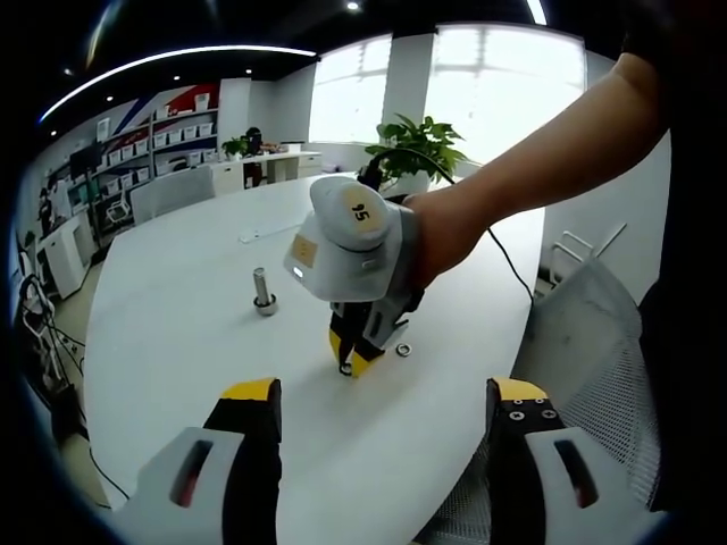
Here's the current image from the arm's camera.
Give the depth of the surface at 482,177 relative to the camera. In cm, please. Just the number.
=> 16.7
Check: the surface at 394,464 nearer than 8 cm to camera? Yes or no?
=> No.
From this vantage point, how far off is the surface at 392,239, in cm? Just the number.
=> 14.1
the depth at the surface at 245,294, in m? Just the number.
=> 0.347
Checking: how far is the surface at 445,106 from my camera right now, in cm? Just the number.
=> 218.9
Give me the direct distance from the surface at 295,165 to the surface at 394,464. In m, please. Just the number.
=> 3.291
